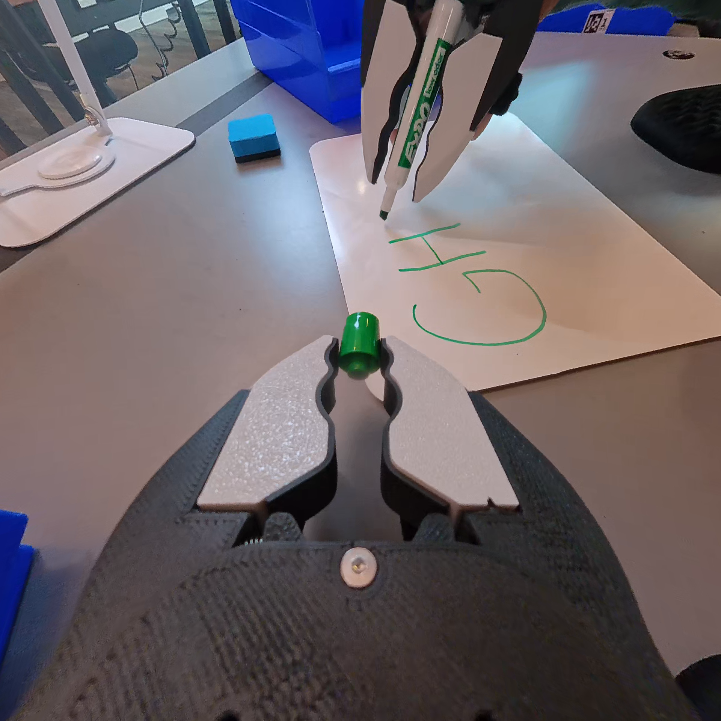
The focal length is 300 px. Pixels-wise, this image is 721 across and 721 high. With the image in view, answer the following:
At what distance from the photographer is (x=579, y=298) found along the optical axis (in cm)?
19.9

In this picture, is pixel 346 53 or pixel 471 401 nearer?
pixel 471 401

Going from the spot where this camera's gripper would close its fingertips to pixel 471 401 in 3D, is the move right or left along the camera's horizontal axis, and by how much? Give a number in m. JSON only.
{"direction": "right", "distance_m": 0.034}

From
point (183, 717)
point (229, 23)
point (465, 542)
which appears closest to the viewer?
point (183, 717)

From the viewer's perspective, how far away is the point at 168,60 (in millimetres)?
2494

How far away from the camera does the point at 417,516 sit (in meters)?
0.072

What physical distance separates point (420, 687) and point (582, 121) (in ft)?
1.532

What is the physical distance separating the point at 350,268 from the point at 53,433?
209 mm

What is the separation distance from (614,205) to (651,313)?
0.115 metres

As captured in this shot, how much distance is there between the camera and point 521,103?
0.351 metres

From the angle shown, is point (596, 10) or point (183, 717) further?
point (596, 10)

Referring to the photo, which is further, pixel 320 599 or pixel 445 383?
pixel 445 383

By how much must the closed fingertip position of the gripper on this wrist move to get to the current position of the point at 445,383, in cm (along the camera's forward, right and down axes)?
(-4.6, 2.8, 1.6)

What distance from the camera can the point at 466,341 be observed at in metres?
0.187

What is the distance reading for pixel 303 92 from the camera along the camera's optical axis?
37.6cm

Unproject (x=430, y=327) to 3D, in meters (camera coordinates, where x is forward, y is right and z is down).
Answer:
(0.194, 0.045, -0.021)

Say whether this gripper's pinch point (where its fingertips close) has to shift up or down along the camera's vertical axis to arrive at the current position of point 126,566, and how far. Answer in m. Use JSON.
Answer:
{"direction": "down", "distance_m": 0.045}

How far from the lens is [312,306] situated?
211mm

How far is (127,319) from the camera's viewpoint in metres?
0.215

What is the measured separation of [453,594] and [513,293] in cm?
19.9

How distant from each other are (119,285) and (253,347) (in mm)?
132

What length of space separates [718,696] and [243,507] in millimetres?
165

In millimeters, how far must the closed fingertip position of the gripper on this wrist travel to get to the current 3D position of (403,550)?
101

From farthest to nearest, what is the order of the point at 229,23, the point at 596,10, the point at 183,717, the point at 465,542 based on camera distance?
1. the point at 229,23
2. the point at 596,10
3. the point at 465,542
4. the point at 183,717

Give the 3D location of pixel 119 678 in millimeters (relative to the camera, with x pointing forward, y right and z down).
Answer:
(39, -31, 41)

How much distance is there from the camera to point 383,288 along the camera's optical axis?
215 mm

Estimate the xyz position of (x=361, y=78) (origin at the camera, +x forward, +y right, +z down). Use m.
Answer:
(0.198, 0.001, -0.184)
